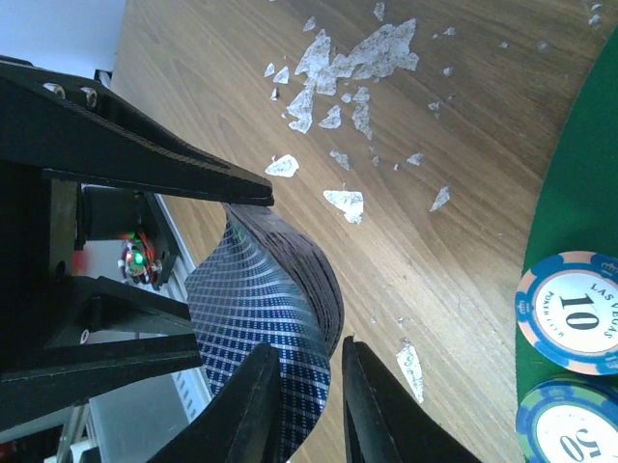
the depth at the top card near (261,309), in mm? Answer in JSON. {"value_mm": 109}
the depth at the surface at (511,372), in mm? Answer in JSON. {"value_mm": 155}
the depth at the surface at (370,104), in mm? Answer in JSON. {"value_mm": 207}
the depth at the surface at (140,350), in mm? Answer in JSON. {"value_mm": 120}
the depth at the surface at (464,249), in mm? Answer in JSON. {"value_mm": 169}
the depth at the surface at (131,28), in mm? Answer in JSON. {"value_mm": 499}
